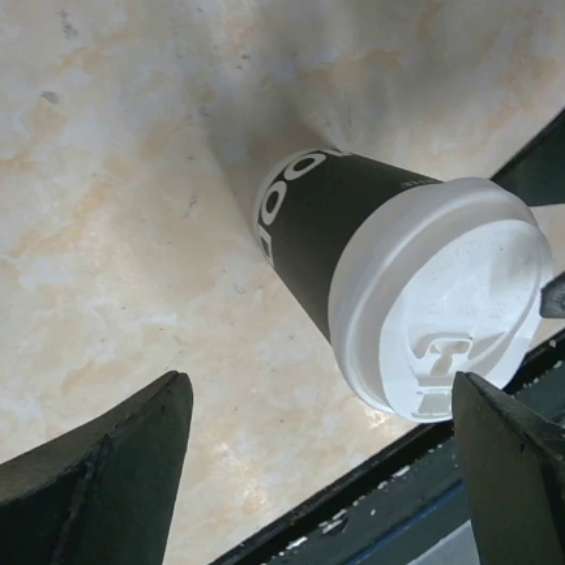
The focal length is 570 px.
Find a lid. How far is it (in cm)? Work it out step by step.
Location: (442, 272)
Opposite edges: (388, 410), (486, 180)
Size in pixels = √((486 - 388)² + (410 - 180)²) = 250 px
Physical size ≈ 8.0 cm
Depth = focal length × physical size / size in pixels = 570 × 8.0 / 250 = 18.2 cm
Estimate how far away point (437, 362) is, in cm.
18.9
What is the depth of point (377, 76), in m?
0.266
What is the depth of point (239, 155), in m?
0.252
